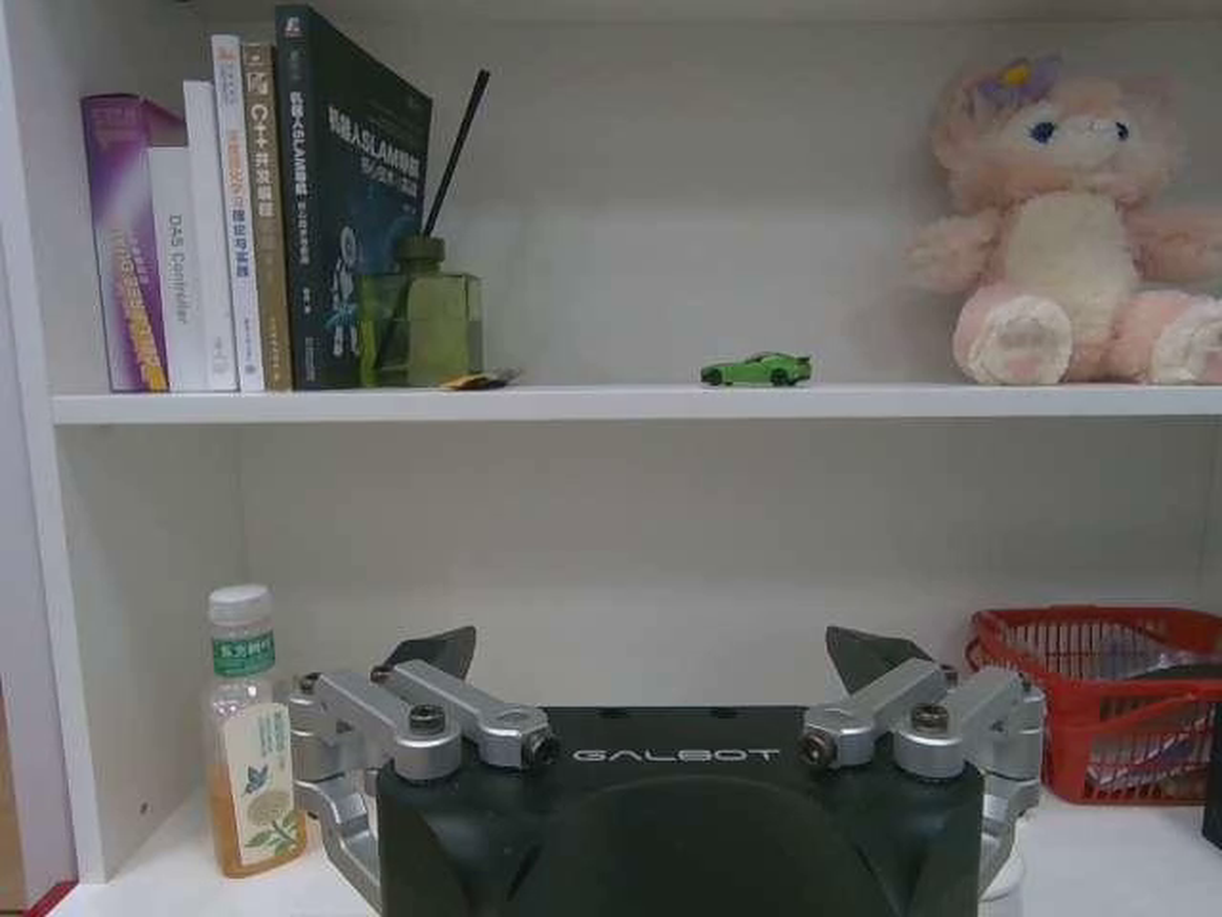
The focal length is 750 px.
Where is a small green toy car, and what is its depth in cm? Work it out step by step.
Pixel: (778, 371)
Edge pixels: (703, 369), (810, 369)
Span in pixels = 810 − 703 = 107 px
Physical span ≈ 7.9 cm
Distance from the camera = focal length × physical span ÷ span in pixels = 750 × 7.9 ÷ 107 = 55.4 cm
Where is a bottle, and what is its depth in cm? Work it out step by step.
Pixel: (256, 822)
Edge pixels: (222, 589), (264, 869)
Span in pixels = √((264 − 222)² + (869 − 589)²) = 283 px
Physical span ≈ 20.5 cm
Distance from the camera = focal length × physical span ÷ span in pixels = 750 × 20.5 ÷ 283 = 54.3 cm
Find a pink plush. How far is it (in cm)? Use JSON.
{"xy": [1054, 161], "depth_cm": 58.7}
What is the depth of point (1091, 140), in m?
0.579
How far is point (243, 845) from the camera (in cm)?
52.8
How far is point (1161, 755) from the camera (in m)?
0.597
